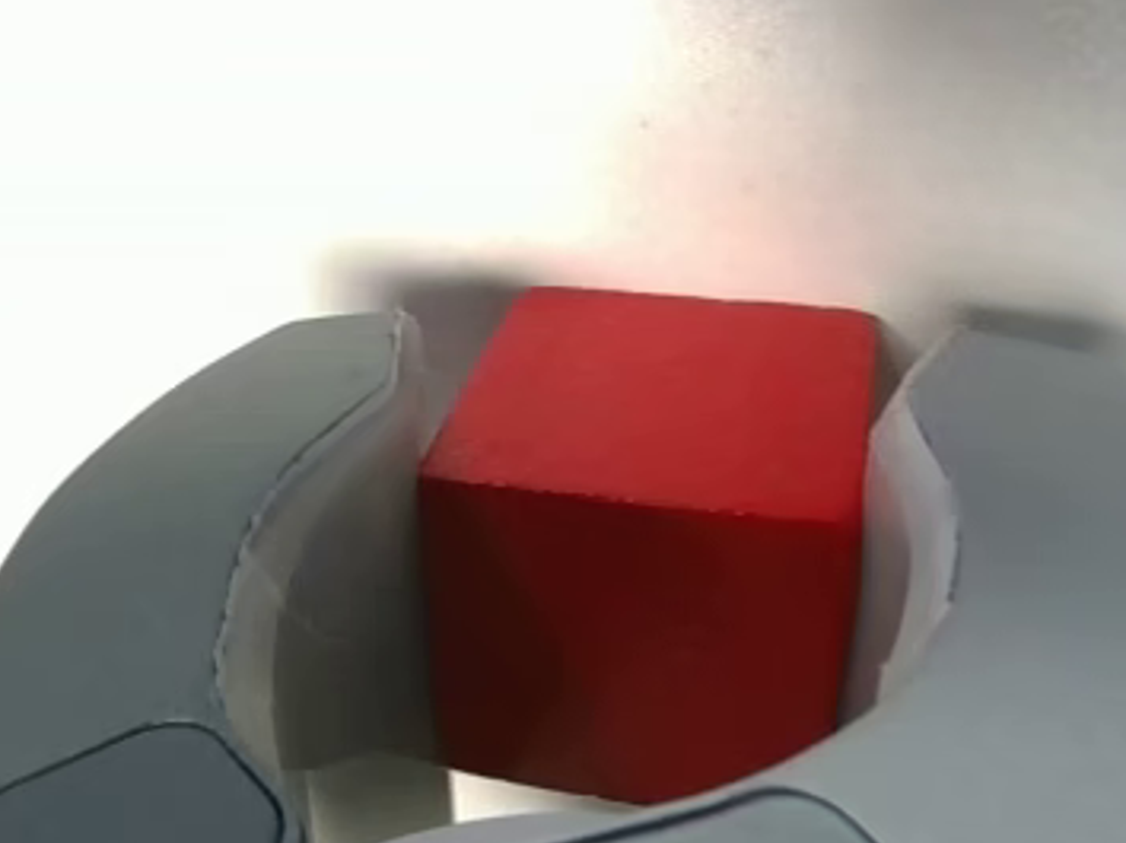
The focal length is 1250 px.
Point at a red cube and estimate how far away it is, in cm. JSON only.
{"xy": [644, 469], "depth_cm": 11.2}
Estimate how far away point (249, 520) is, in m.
0.091
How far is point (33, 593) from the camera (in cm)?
8.7
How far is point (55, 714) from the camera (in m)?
0.077
